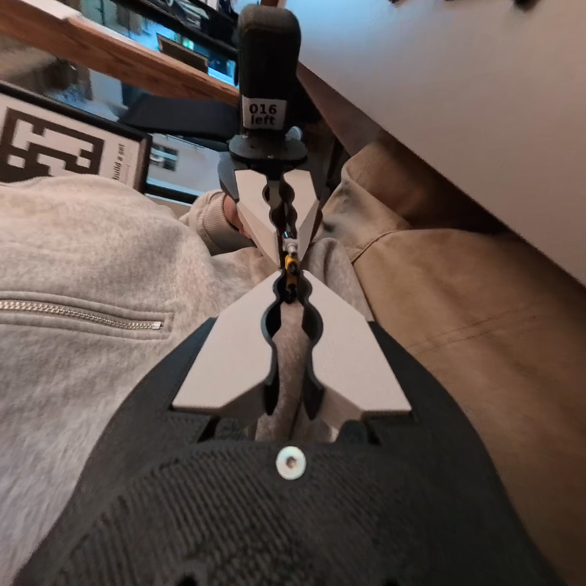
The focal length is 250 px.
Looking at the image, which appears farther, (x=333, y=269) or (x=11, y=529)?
(x=333, y=269)

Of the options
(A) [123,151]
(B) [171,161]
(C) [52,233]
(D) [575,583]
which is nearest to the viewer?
(D) [575,583]

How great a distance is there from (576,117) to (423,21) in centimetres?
12.4

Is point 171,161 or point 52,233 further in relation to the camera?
point 171,161

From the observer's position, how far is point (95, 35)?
4.067 ft

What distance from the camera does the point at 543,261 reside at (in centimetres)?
12.2

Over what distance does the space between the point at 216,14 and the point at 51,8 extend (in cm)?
81.2

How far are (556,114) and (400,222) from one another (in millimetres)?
113

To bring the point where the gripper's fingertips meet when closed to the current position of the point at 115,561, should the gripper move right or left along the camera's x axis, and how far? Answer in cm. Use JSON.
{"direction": "left", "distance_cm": 2.8}

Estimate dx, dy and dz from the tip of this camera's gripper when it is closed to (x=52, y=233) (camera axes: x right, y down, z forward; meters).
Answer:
(-0.172, -0.028, 0.024)

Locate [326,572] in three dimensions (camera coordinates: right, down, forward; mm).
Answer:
(5, 43, 38)

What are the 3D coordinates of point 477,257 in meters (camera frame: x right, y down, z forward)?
(0.110, -0.021, 0.146)

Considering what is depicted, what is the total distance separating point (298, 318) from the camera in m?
0.183

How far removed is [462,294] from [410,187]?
114 mm

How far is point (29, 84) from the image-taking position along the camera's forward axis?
11.677 feet

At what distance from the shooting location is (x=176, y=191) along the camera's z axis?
24.30 inches

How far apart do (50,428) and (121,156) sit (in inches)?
25.04

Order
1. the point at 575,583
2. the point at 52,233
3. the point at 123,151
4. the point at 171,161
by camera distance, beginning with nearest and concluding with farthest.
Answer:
the point at 575,583, the point at 52,233, the point at 123,151, the point at 171,161

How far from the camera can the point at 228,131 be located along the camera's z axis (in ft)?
3.227

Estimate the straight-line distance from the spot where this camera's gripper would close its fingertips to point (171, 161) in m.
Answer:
5.275

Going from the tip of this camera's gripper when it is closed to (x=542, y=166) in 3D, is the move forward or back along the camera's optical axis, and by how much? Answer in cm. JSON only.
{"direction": "back", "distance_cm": 6.5}

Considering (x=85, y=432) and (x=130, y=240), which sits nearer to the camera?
(x=85, y=432)

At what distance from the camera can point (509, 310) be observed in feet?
0.423

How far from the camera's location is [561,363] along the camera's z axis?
11.1cm

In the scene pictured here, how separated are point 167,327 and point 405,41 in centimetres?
24.3

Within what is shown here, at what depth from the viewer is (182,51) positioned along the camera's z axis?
157.0 centimetres

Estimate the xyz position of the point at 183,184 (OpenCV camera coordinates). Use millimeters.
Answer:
(-1926, -1910, 4316)
